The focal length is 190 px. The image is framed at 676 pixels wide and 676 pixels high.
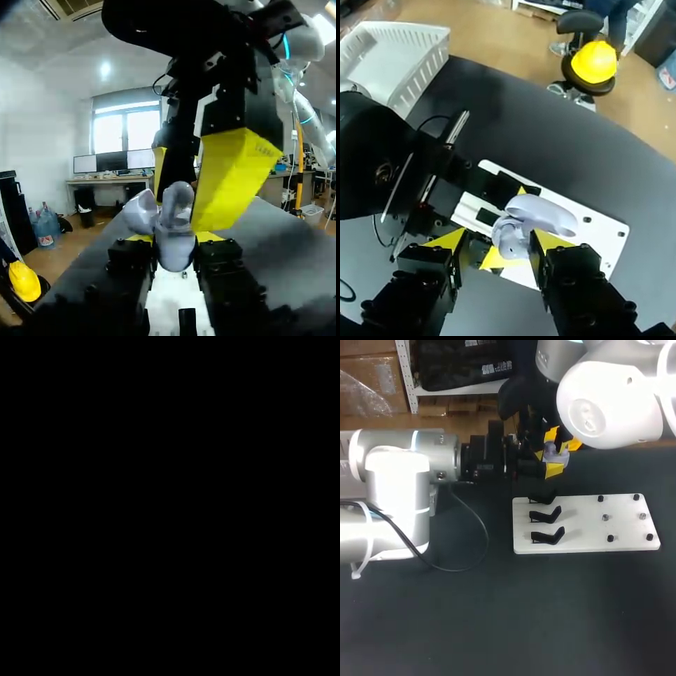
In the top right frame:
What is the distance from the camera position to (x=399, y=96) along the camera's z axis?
27.2 centimetres

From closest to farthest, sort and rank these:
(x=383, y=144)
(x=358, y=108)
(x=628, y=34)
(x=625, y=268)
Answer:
1. (x=358, y=108)
2. (x=383, y=144)
3. (x=625, y=268)
4. (x=628, y=34)

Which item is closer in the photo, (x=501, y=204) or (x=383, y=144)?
(x=383, y=144)

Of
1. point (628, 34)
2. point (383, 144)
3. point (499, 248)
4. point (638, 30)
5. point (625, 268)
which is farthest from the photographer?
point (628, 34)

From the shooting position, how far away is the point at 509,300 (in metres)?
0.266

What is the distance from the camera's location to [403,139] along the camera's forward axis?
0.105m

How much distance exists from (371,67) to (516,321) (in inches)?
25.18

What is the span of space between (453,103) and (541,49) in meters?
1.327

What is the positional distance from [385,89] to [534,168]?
0.355m

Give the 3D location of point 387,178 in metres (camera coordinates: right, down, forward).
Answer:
(-0.072, 0.007, 0.100)

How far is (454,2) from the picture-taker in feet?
4.673

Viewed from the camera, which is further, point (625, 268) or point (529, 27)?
point (529, 27)

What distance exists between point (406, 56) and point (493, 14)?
1.573 m

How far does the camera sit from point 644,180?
32.4 centimetres

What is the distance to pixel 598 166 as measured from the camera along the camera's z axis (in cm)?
32.4

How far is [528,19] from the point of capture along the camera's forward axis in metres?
1.393

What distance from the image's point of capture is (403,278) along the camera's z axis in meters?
0.064

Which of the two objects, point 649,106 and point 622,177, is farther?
point 649,106

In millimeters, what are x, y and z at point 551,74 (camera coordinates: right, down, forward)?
(320, -680, 1261)

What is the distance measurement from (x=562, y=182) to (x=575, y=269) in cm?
25.1

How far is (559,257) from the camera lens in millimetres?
78

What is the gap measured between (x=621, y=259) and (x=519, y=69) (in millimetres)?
1309

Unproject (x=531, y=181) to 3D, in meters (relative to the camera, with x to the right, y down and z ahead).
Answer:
(0.038, 0.022, 0.312)
